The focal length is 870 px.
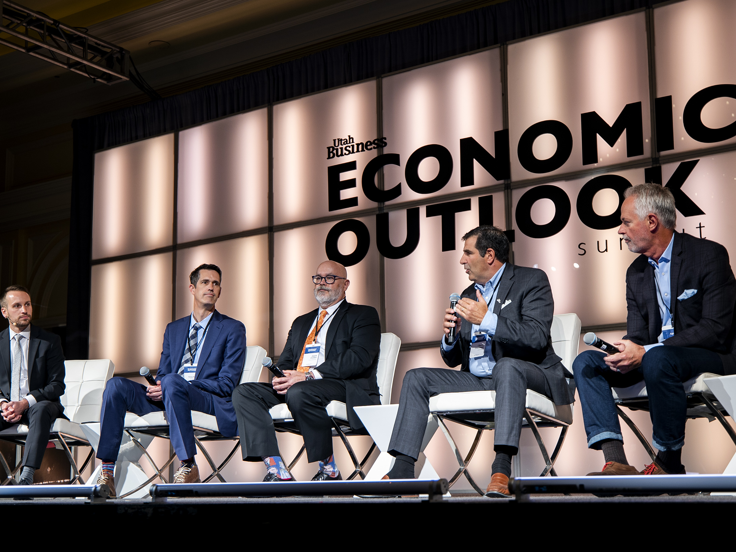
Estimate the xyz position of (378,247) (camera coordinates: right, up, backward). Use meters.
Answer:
(0.07, 0.19, -5.80)

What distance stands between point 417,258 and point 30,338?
7.95 ft

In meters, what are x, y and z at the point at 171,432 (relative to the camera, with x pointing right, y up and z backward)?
(-0.91, -0.72, -4.04)

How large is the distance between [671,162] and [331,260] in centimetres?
207

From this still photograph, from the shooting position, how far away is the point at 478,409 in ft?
11.2

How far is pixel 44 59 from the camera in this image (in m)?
6.69

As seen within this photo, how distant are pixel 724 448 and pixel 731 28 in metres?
2.23

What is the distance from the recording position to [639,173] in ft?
16.1

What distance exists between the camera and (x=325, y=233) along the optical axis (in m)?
6.07

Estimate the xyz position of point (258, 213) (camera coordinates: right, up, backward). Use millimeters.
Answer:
(-804, 456, -6409)

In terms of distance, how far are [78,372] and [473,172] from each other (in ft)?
9.03

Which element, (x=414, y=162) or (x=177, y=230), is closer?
(x=414, y=162)

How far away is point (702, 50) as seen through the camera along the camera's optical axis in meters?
4.76

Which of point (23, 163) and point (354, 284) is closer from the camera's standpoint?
point (354, 284)

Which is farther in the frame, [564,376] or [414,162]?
[414,162]

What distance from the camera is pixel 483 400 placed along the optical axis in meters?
3.42

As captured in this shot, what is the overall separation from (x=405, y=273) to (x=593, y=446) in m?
2.72

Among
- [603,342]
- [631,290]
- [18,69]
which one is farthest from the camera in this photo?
[18,69]

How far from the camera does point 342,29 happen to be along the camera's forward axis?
21.9 ft

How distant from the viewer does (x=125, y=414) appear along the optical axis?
4.37 metres

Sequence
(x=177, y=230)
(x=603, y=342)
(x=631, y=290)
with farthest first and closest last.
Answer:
(x=177, y=230)
(x=631, y=290)
(x=603, y=342)

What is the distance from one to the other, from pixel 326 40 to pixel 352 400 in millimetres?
3657

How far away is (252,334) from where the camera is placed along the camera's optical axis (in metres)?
6.28
